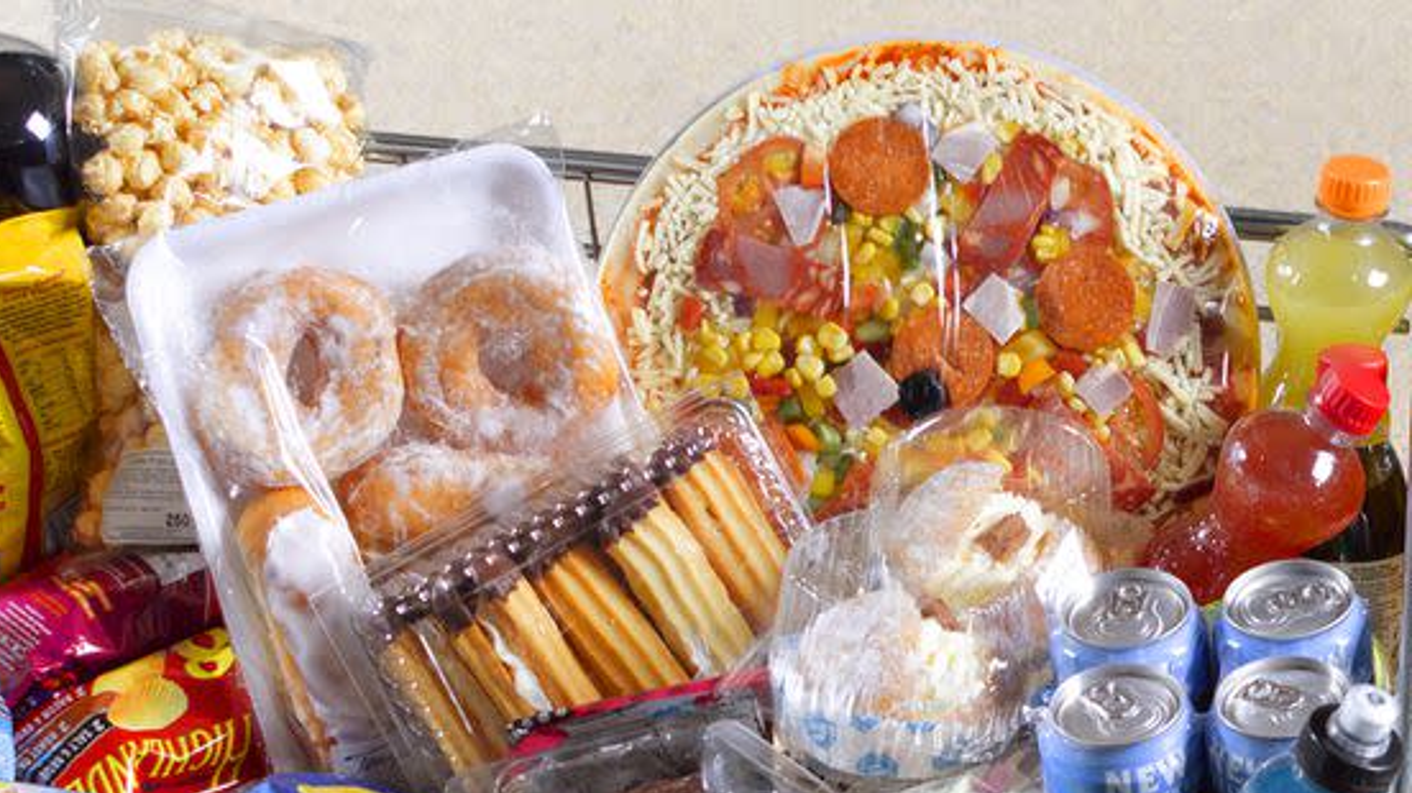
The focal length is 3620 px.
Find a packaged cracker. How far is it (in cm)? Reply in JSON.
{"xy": [589, 589], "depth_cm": 149.3}
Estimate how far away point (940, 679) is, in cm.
140.6
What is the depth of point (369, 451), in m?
1.534
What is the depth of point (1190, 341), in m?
1.571
